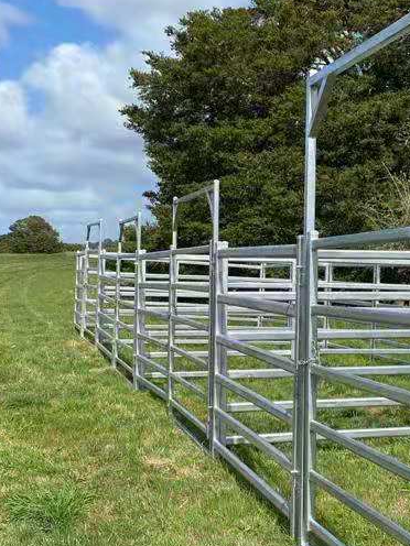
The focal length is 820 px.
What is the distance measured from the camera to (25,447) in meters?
6.39

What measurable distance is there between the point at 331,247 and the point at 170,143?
26120mm

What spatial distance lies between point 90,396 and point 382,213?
12805mm

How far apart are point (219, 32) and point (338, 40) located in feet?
16.6

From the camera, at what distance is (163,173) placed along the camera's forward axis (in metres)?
28.6

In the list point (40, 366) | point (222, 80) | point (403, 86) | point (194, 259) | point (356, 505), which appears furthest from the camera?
point (222, 80)

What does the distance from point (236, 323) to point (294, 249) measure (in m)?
10.4

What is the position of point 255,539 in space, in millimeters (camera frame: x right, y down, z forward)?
(261, 1387, 4250)

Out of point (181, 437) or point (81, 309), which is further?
point (81, 309)

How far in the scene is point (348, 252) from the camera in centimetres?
555

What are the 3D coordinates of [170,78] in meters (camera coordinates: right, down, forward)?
(-1.16, -6.69, 28.76)

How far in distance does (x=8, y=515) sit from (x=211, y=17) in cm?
2689

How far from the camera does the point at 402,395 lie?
3.15 meters

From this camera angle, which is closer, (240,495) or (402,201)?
(240,495)

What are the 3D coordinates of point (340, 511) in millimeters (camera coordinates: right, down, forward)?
(779, 1380, 4690)

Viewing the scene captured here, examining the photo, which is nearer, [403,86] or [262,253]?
[262,253]

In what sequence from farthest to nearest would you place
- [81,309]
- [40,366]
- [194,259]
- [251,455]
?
[81,309] → [40,366] → [194,259] → [251,455]

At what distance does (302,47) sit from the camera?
85.5ft

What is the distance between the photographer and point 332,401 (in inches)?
262

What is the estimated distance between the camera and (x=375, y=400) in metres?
7.55

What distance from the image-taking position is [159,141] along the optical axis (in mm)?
29797

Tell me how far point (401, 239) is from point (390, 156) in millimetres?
19382

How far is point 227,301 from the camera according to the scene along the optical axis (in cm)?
576
